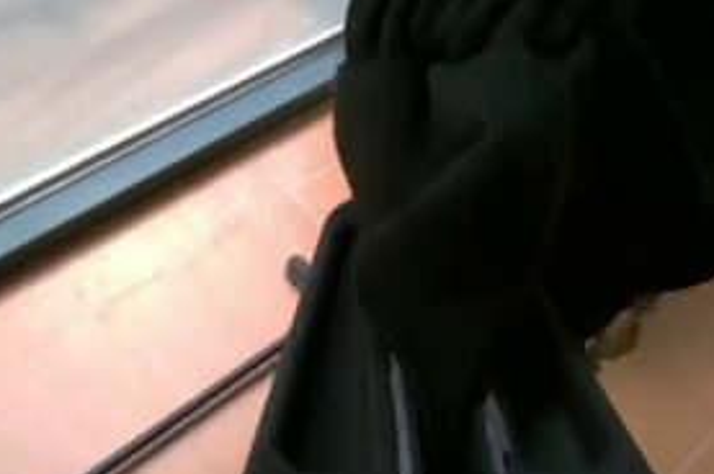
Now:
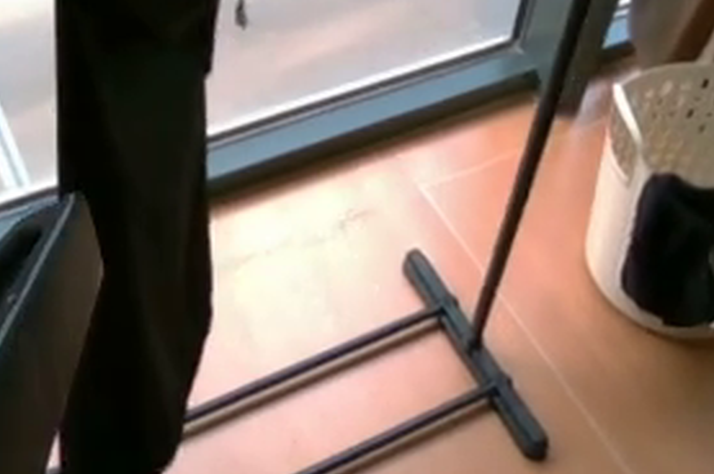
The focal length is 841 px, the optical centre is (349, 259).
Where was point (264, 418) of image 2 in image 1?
[180, 454]
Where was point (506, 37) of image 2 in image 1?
[345, 21]
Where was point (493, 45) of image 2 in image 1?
[332, 33]
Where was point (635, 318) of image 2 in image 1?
hidden
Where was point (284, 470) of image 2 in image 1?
out of view
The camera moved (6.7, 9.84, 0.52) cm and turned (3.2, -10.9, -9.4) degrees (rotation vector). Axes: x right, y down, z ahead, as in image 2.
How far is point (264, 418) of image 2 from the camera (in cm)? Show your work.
Same point in image 1: (180, 454)
Lens distortion: small
Without the rotation = (180, 454) rotated by (-3.2, 10.9, 9.4) degrees = (307, 482)
Parallax in y = 482 - 418 = 64 px
Pixels from centre = 482 - 259 = 223 px
Depth = (focal length * move down - pixels from centre * move ahead) / parallax = (841 * 9.84 - 223 * 0.52) / 64 = (8275.44 - 115.96) / 64 = 8159.48 / 64 = 127.5 cm
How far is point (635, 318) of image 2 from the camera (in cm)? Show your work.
Same point in image 1: hidden, so can't triangulate
Depth by eye ~ 137.3 cm
